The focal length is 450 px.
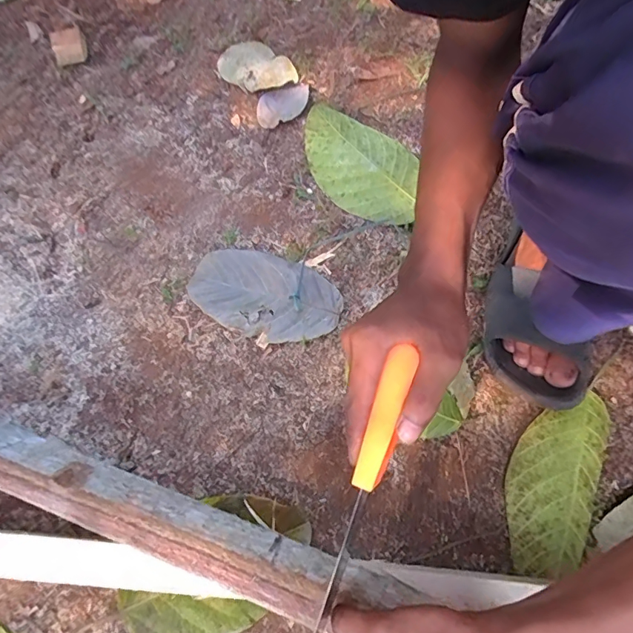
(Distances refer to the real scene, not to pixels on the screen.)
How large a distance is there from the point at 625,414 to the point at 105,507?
21.08 inches

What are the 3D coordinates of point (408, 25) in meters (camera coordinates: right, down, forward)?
(0.155, -0.492, 0.761)

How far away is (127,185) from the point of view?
646 millimetres

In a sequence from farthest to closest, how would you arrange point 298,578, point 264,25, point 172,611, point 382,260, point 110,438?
point 264,25, point 382,260, point 110,438, point 172,611, point 298,578

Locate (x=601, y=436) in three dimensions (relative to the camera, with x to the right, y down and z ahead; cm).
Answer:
(30.1, 12.7, 47.7)

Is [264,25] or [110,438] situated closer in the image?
[110,438]

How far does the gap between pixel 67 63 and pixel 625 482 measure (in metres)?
0.992

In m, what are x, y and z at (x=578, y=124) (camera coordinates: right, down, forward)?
(0.102, -0.074, 0.175)

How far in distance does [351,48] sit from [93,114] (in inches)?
16.64

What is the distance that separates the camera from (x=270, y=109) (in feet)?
2.226

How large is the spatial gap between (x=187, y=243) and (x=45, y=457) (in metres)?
0.300

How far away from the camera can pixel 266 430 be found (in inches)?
19.98

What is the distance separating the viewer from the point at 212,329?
554mm

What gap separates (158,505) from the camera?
0.407 m

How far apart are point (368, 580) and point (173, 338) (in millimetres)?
339

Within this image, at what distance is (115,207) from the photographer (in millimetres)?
631

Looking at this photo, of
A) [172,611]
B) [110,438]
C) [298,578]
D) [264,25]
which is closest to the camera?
[298,578]

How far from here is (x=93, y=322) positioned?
567 mm

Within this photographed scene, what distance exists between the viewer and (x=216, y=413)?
517 millimetres

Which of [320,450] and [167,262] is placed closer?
[320,450]

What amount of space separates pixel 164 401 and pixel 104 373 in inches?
3.27

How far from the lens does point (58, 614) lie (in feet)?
1.477

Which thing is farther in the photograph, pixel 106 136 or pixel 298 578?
pixel 106 136
